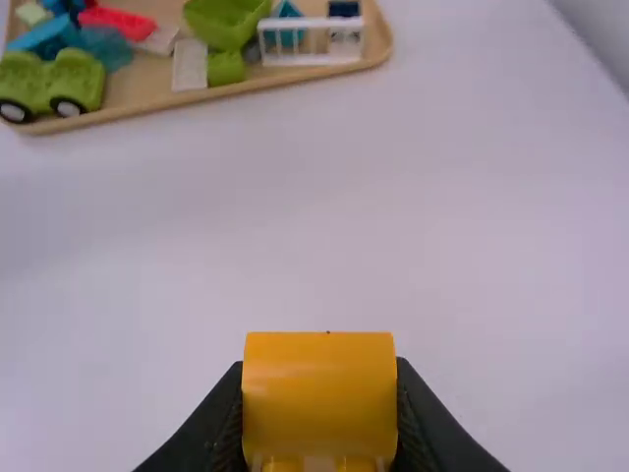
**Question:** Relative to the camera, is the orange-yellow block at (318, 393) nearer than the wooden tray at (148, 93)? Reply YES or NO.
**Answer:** YES

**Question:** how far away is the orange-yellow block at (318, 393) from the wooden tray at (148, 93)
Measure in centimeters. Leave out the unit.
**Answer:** 37.3

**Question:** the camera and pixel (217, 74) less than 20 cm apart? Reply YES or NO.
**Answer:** NO

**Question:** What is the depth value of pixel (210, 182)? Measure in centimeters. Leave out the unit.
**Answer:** 32.4

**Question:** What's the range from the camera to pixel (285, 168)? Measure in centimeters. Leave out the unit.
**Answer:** 32.9

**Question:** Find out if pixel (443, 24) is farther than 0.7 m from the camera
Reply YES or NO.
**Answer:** NO

